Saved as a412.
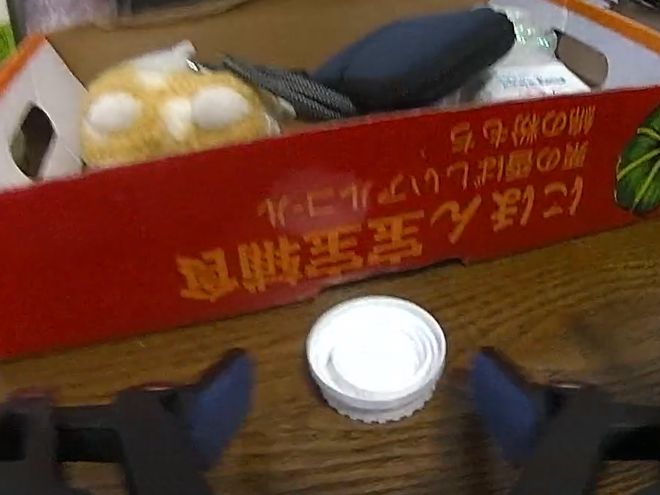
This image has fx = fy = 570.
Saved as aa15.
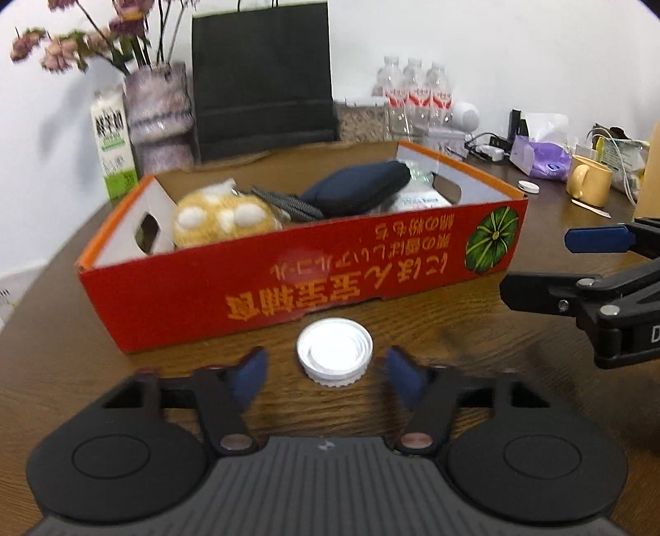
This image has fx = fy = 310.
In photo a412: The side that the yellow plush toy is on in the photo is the left.
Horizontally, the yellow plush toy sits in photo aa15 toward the left.
